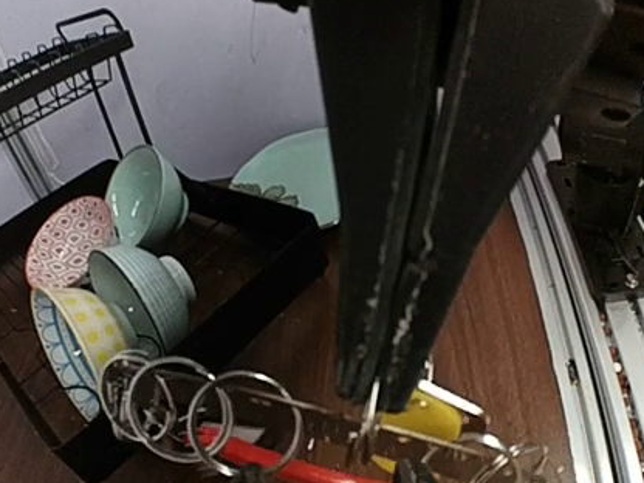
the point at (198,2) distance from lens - 57.0 cm
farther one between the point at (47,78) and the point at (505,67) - the point at (47,78)
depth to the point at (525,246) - 45.7 cm
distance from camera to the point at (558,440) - 31.3 cm
